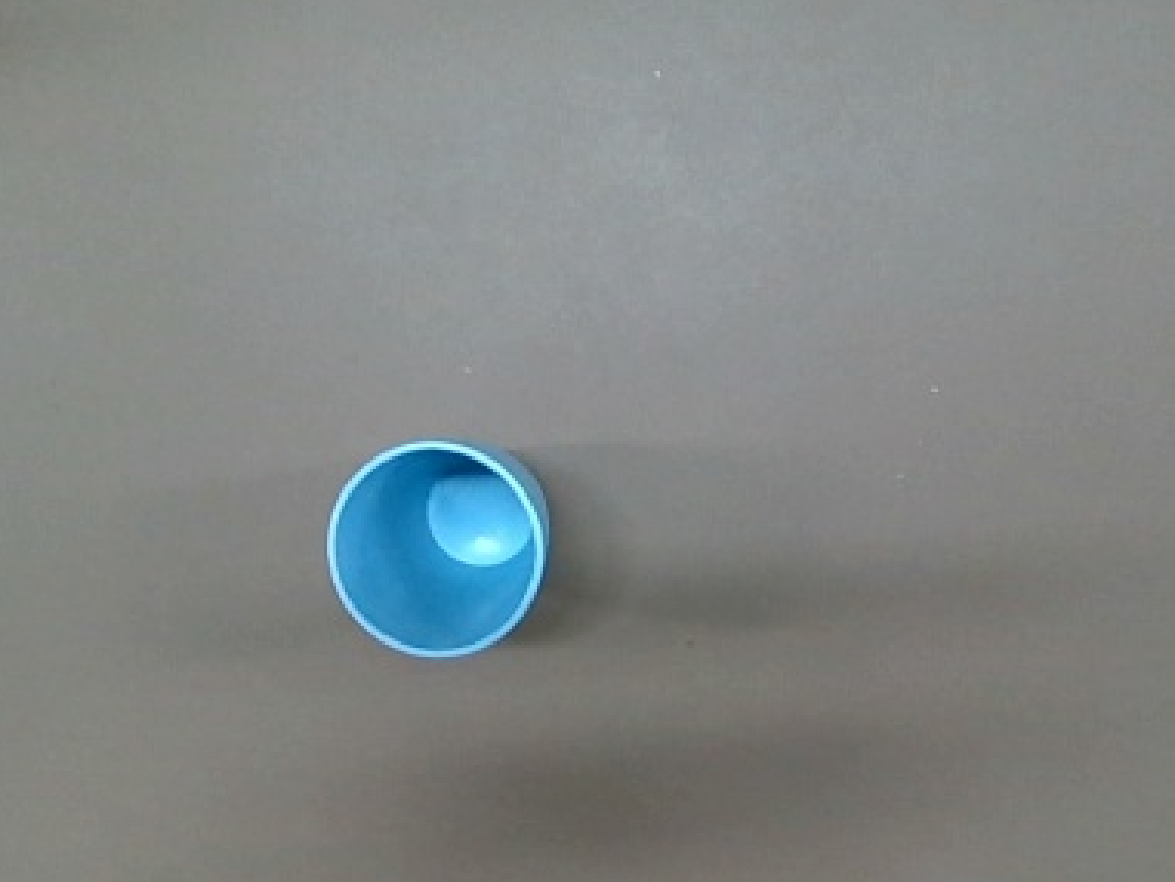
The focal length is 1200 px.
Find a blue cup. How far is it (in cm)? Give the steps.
Location: (442, 525)
Endpoints: (437, 442), (437, 655)
Span in pixels = 655 - 442 = 213 px
Physical span ≈ 9.1 cm
Depth = focal length * physical span / span in pixels = 1200 * 9.1 / 213 = 51.3 cm
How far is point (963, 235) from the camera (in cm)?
49.7
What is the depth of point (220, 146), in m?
0.498
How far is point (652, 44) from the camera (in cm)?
48.3
